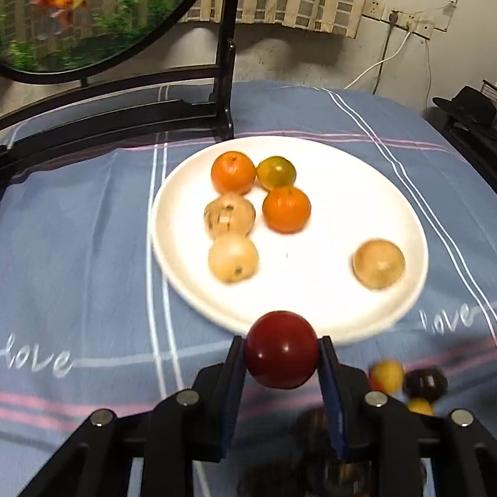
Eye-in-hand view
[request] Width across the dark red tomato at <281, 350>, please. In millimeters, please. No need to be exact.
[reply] 29
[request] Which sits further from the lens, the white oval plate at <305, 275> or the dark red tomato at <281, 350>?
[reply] white oval plate
